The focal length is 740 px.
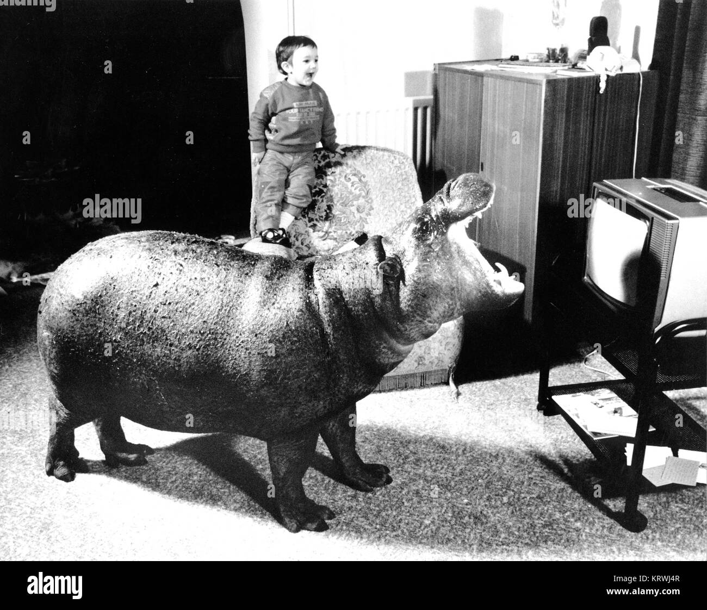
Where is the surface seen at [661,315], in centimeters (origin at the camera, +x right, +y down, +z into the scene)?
(86, 3, 205)

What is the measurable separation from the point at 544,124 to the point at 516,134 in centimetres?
18

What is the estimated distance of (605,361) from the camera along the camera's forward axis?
318cm

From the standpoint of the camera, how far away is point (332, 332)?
1.69 meters

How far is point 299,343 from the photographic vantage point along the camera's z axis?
1.67 meters

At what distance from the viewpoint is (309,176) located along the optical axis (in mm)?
2875

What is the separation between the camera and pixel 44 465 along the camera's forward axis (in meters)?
2.25

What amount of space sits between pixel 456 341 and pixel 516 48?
1.94 meters

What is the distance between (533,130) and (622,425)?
124 centimetres

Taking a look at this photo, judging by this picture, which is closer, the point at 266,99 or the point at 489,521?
the point at 489,521

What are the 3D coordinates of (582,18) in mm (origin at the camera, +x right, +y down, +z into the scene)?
(1099, -1376, 3539)

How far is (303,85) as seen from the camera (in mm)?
2758

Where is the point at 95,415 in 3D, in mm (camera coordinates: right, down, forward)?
(-677, 290, 1940)

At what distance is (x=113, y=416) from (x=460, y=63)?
2448 millimetres

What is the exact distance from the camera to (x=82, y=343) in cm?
176

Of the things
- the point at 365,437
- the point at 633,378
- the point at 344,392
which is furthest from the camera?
the point at 365,437

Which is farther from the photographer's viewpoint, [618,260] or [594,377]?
[594,377]

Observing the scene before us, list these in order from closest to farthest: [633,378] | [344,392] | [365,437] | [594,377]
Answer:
[344,392]
[633,378]
[365,437]
[594,377]

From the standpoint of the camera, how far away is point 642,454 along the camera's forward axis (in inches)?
80.5

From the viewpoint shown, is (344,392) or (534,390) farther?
(534,390)

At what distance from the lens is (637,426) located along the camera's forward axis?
205 centimetres

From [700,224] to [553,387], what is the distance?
0.92 meters

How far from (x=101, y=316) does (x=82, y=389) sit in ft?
0.77
